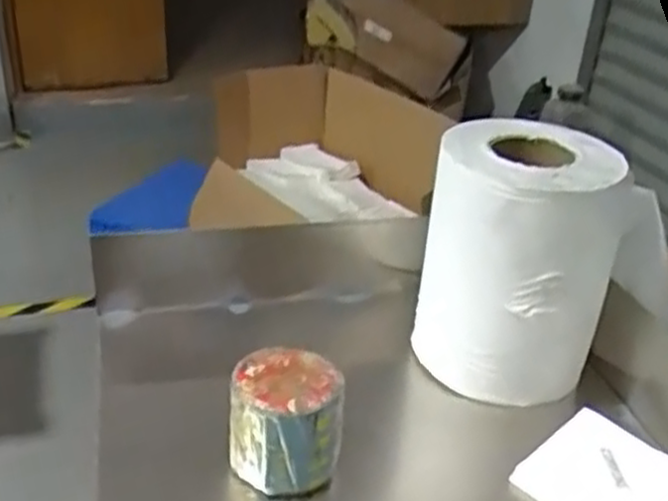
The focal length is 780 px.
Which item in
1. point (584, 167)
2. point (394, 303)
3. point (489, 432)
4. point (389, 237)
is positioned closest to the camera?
point (584, 167)

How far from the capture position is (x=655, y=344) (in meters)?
0.745

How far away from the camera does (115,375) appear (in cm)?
87.8

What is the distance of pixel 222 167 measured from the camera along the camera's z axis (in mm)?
2296

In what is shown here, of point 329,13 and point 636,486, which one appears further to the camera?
point 329,13

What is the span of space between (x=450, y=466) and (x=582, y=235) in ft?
0.924

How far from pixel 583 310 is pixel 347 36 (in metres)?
2.181

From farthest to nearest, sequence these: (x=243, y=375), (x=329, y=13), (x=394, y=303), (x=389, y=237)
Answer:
(x=329, y=13)
(x=394, y=303)
(x=389, y=237)
(x=243, y=375)

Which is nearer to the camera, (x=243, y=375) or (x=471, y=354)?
(x=243, y=375)

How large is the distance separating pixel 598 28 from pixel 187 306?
6.839 feet

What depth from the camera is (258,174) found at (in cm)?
234.9

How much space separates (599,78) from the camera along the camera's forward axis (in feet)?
8.485

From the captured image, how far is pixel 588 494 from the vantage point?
2.118 feet

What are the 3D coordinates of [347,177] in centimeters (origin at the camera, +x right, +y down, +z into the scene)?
(4.2, -22.3, 235.6)

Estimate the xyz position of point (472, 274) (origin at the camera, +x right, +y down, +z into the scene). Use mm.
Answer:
(129, 22, 721)

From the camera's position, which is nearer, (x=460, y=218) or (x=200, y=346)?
(x=460, y=218)

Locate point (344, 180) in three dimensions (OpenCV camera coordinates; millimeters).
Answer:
(33, -214, 2364)

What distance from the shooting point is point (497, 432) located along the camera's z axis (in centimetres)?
77.0

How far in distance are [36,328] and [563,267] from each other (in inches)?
81.68

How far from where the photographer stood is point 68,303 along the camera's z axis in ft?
7.828

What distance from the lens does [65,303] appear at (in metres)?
2.402

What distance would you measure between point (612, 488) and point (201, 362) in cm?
46.9

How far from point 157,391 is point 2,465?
3.510 feet
